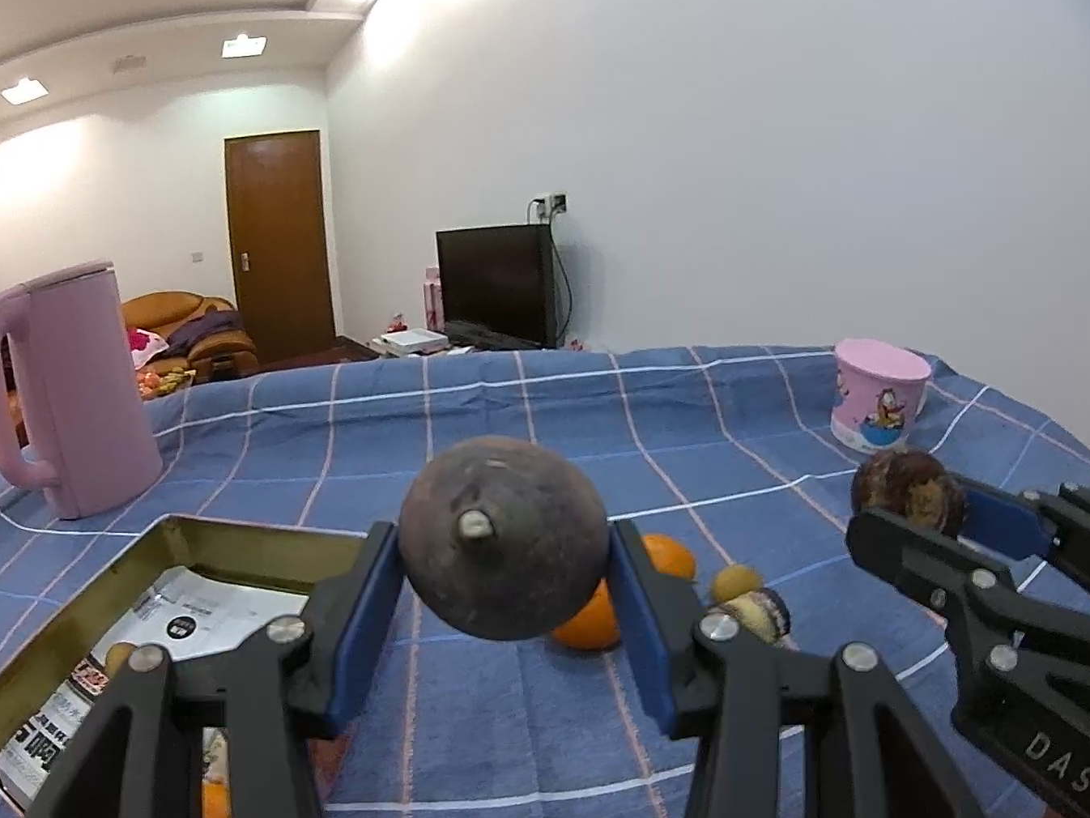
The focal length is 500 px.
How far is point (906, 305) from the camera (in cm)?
78.0
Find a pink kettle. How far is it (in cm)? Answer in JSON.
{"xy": [91, 436], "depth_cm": 31.6}
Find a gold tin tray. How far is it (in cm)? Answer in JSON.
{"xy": [271, 557], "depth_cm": 24.2}
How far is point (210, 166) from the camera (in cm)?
328.6
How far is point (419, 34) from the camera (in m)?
2.175
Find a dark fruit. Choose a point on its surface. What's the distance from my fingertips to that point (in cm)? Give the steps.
Where the fingertips would meet: at (501, 537), depth ≈ 13.1 cm
Dark fruit: at (500, 525), depth ≈ 9.5 cm
Forward = object depth - fingertip depth = 9.5 - 13.1 = -3.6 cm
Right of the fingertips ≈ 0.0 cm
Down from the fingertips ≈ -1.2 cm
Distance = sqrt(forward^2 + right^2 + down^2) = sqrt((-3.6)^2 + 0.0^2 + (-1.2)^2) = 3.8 cm
